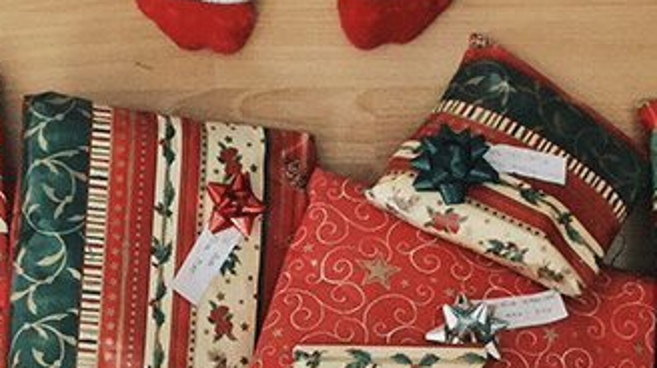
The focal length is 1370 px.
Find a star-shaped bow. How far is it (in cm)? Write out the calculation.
Pixel: (451, 163)
Edges: (411, 167), (489, 163)
Size in the image = √((489 - 411)² + (167 - 163)²) = 78 px
True size ≈ 6.0 cm
Depth = focal length × true size / size in the image = 1370 × 6.0 / 78 = 105.4 cm
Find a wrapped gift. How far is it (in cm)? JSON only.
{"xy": [139, 251], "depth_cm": 105.6}
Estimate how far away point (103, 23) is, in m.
1.15
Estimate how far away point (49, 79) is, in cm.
114.8
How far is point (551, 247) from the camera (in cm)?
103.5
